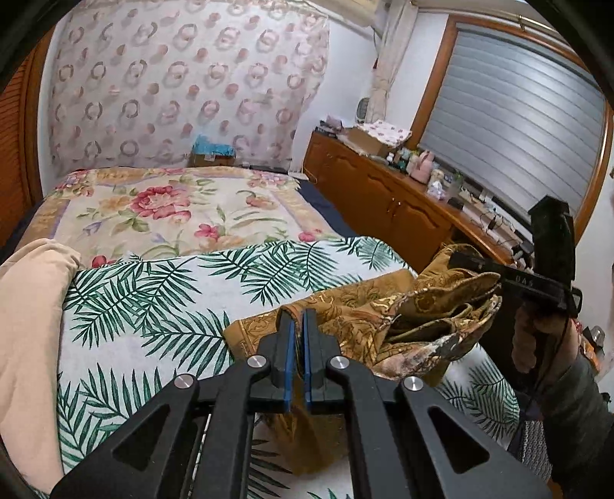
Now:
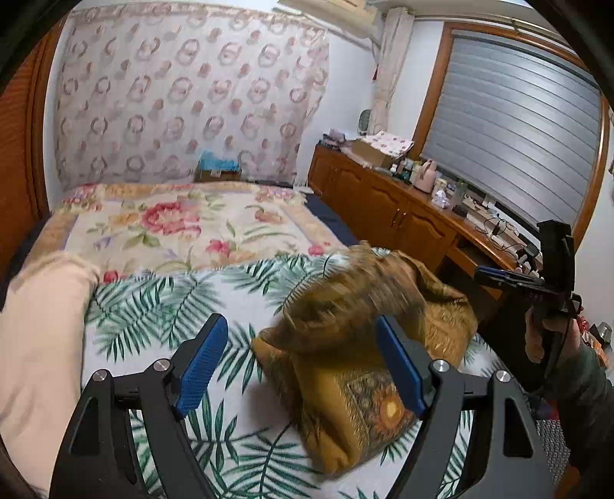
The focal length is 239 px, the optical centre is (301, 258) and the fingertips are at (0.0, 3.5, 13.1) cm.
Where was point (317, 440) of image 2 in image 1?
[289, 437]
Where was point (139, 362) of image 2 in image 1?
[112, 349]
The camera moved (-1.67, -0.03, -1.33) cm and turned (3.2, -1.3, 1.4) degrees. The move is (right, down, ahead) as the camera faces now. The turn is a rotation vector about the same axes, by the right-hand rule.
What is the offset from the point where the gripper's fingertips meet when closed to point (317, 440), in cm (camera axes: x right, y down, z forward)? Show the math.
In image 1: (289, 437)
Lens distortion: too large to triangulate
Depth ≈ 15.0 cm
Right of the camera ≈ 1.3 cm
Down from the camera ≈ 14.6 cm
From the fingertips = (right, down, depth) - fingertips = (1.3, 14.6, 15.0) - (0.0, 3.5, 13.1) = (1.3, 11.1, 1.9) cm
Between the fingers? no
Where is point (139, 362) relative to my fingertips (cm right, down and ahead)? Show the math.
In image 1: (112, 349)
Lens distortion: too large to triangulate
Depth ≈ 16.5 cm
Right of the camera ≈ -14.8 cm
Down from the camera ≈ 9.5 cm
From the fingertips = (right, down, depth) - fingertips = (-14.8, 9.5, 16.5) - (0.0, 3.5, 13.1) = (-14.8, 6.0, 3.4) cm
Between the fingers? no
